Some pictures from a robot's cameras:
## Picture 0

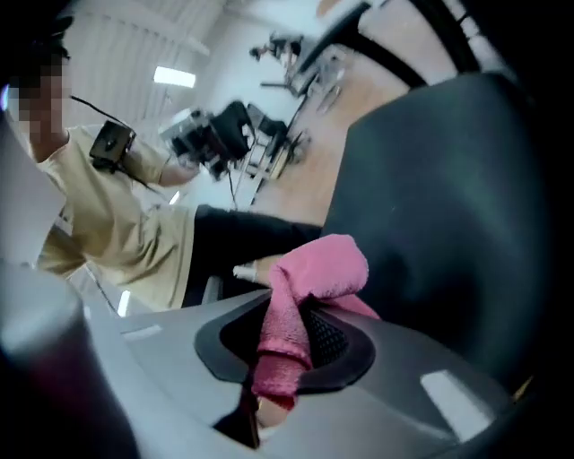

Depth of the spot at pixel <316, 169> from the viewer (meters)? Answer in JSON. {"estimate_m": 1.38}
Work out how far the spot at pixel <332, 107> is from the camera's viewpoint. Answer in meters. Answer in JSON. {"estimate_m": 1.41}
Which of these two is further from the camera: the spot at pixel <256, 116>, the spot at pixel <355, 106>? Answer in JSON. {"estimate": "spot at pixel <256, 116>"}
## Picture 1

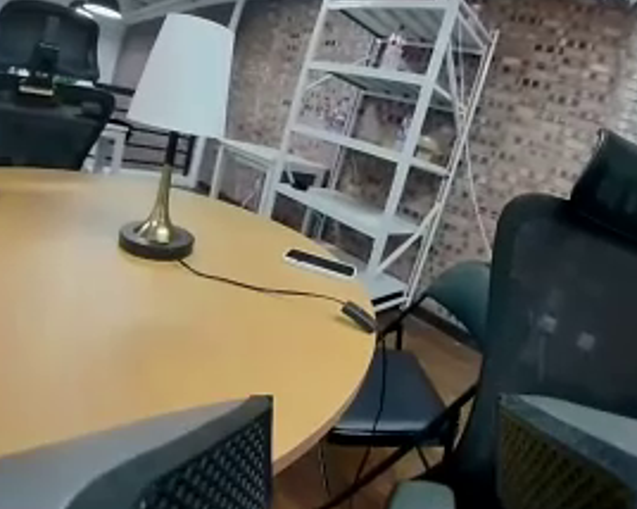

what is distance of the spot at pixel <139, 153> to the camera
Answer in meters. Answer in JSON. {"estimate_m": 3.94}
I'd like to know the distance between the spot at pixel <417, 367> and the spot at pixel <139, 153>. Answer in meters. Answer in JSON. {"estimate_m": 4.02}
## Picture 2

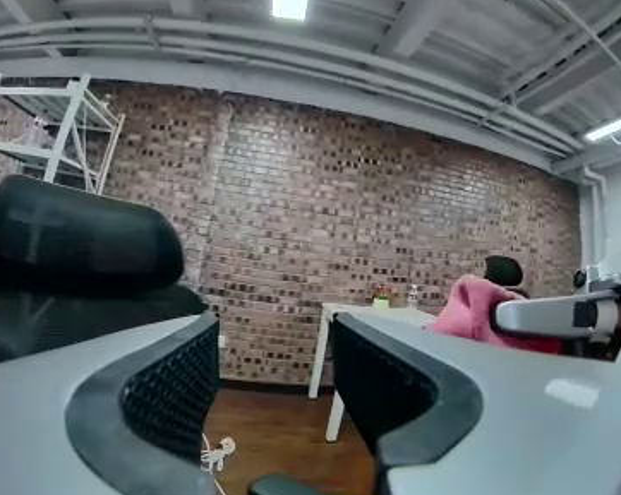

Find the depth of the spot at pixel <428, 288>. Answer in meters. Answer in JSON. {"estimate_m": 2.24}
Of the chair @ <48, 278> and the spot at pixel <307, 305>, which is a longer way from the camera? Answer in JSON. {"estimate": "spot at pixel <307, 305>"}
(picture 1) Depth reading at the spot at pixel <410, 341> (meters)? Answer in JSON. {"estimate_m": 2.06}
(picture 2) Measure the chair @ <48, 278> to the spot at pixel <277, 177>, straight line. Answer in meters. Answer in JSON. {"estimate_m": 1.77}
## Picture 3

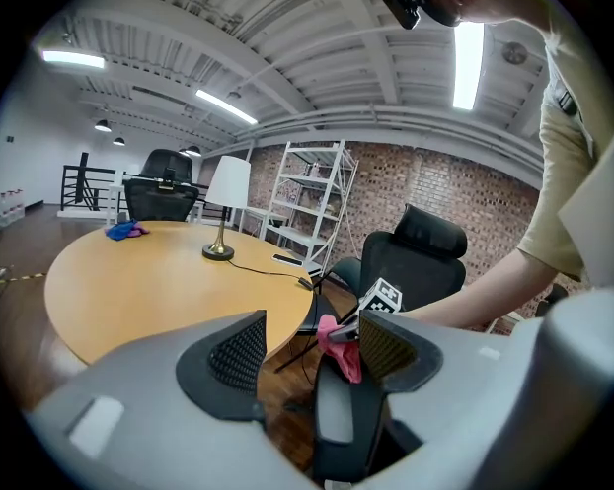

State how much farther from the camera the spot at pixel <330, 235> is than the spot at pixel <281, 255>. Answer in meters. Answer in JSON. {"estimate_m": 1.62}
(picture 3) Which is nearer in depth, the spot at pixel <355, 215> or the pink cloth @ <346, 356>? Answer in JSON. {"estimate": "pink cloth @ <346, 356>"}
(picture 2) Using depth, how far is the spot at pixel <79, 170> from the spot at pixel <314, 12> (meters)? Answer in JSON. {"estimate_m": 2.27}
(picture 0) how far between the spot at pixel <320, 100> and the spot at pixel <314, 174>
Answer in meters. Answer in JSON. {"estimate_m": 1.71}
